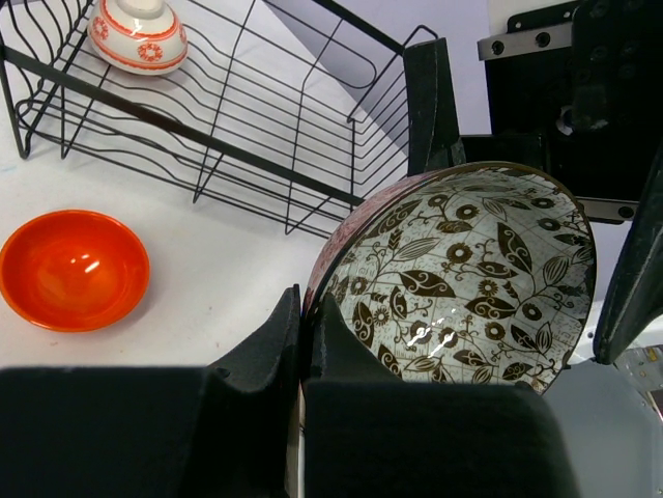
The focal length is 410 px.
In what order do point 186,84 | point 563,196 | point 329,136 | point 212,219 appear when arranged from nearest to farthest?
point 563,196, point 212,219, point 186,84, point 329,136

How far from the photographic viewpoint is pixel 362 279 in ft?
0.563

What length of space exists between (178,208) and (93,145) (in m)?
0.113

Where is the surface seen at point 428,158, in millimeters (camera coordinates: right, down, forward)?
(47, -45, 194)

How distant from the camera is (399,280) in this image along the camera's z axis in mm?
182

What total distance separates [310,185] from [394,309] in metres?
0.245

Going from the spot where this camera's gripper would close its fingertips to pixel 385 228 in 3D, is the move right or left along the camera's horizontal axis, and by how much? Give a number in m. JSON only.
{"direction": "right", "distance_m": 0.029}

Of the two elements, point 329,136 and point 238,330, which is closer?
point 238,330

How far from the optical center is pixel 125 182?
1.492 feet

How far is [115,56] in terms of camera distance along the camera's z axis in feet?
1.531

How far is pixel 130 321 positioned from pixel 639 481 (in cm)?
89.3

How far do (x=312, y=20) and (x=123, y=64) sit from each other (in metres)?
0.393

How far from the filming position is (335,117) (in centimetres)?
68.4

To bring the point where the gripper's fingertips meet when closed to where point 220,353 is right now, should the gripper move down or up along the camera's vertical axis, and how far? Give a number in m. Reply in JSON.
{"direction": "down", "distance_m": 0.091}

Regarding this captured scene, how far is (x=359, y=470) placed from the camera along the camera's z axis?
0.029 metres

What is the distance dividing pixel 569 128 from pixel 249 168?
0.427m

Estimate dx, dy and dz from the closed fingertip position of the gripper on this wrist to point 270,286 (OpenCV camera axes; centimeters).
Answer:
(-6.6, 2.5, 34.8)

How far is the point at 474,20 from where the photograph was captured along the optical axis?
60.6 centimetres

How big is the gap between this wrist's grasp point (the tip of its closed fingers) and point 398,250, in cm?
4.7

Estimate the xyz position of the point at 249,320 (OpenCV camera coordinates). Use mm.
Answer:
(-93, 79, 466)

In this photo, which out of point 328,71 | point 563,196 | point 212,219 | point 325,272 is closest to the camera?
point 325,272

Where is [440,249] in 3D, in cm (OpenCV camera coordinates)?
(4.8, -0.1, 17.7)

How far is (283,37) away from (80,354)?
0.592 meters

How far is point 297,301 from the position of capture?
13.0 centimetres

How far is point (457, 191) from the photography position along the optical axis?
6.04 inches

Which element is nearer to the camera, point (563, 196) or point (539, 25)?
point (563, 196)
